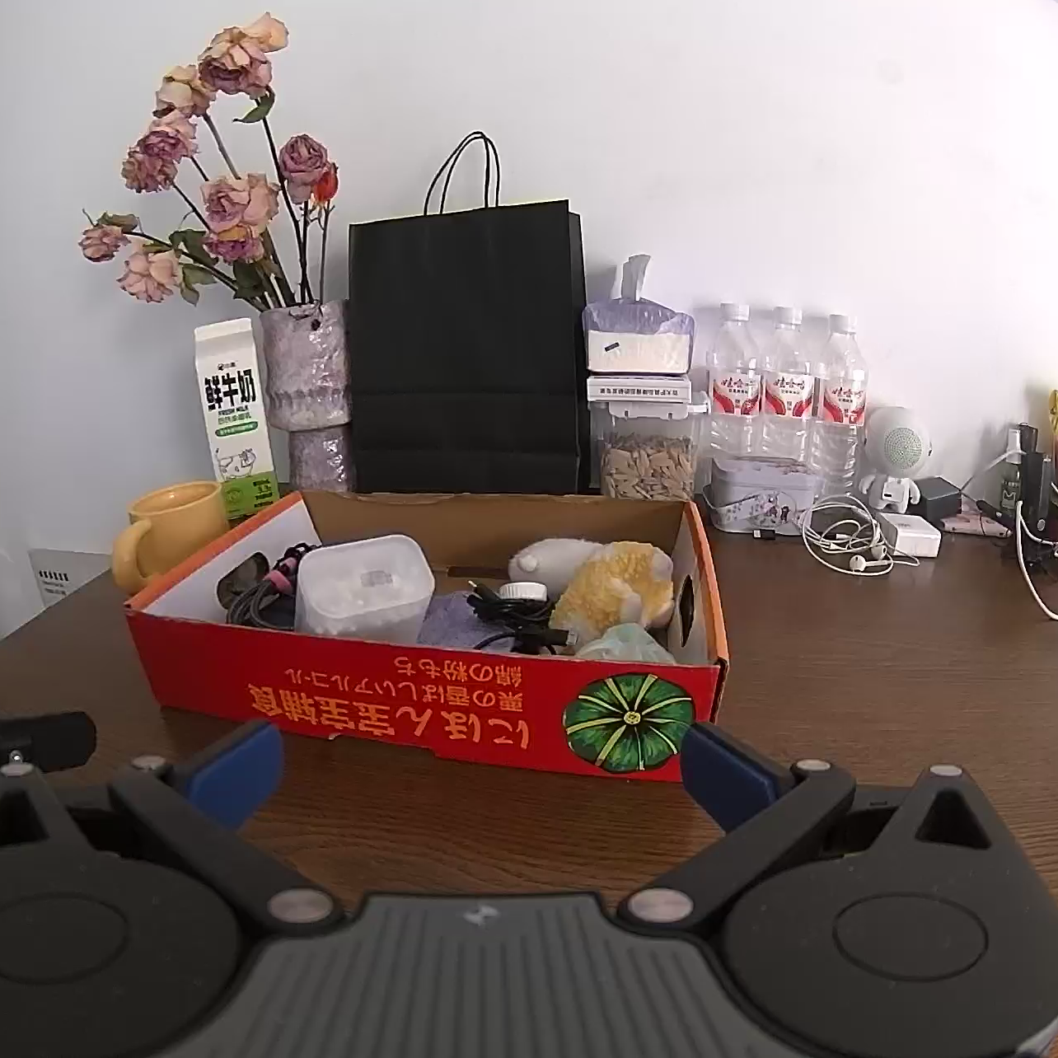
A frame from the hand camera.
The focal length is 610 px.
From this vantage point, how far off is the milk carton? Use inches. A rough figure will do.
The milk carton has a depth from the camera of 24 in.
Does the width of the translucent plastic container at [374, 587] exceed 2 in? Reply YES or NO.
YES
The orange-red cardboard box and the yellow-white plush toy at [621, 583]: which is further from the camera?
Of the pair the orange-red cardboard box and the yellow-white plush toy at [621, 583], the one farther out is the yellow-white plush toy.
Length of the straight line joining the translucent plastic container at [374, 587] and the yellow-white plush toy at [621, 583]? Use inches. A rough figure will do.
Measured point to point, the translucent plastic container at [374, 587] and the yellow-white plush toy at [621, 583] are 6 in apart.
